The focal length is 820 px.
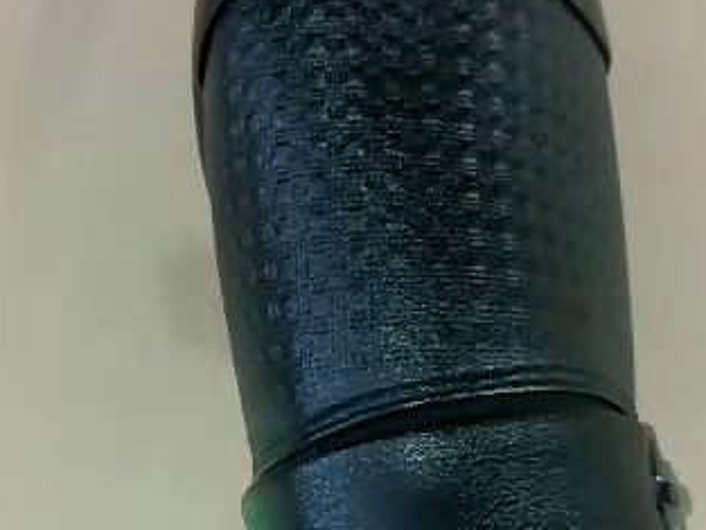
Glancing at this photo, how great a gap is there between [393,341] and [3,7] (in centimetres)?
14.4

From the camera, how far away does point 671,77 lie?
0.616 ft

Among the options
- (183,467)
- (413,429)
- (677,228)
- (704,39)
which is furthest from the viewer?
(183,467)

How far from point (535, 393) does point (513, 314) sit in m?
0.010

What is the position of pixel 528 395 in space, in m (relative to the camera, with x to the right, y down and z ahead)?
(0.022, 0.016, 0.101)

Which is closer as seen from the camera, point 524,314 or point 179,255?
point 524,314

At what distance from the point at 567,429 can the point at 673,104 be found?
0.121 meters

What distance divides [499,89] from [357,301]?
0.115ft

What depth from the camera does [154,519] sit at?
0.846 ft

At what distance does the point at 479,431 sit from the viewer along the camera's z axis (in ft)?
0.323

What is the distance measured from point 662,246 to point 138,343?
0.147 m

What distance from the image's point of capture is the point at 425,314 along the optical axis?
10.4cm

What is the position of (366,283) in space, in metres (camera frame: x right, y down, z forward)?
(0.002, 0.002, 0.106)

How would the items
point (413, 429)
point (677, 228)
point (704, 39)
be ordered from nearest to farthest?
point (413, 429) → point (704, 39) → point (677, 228)

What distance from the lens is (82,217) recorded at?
211mm

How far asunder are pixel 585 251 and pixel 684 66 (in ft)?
0.334

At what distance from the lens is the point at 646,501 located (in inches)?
3.98

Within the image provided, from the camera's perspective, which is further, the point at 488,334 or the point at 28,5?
the point at 28,5

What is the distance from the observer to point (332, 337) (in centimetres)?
10.7

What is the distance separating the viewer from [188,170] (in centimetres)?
20.4

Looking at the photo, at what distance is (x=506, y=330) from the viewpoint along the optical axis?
10.3 centimetres

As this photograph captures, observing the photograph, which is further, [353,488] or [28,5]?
[28,5]

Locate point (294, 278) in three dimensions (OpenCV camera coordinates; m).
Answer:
(-0.008, 0.002, 0.111)
